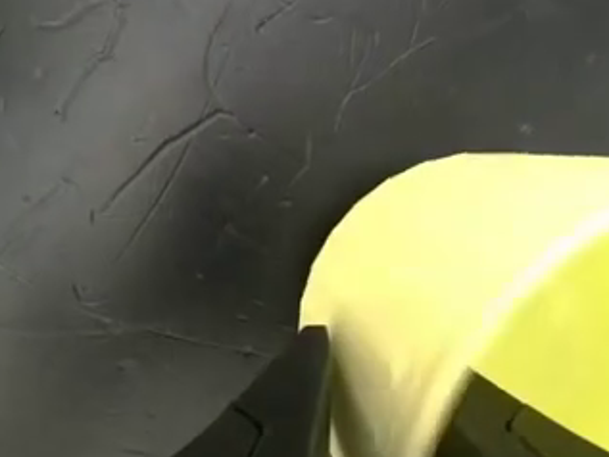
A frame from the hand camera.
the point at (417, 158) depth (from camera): 16.2 centimetres
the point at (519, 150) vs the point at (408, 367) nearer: the point at (408, 367)
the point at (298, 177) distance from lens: 15.8 centimetres
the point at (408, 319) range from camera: 9.3 centimetres
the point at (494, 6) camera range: 16.1 centimetres
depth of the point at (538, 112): 16.6 centimetres
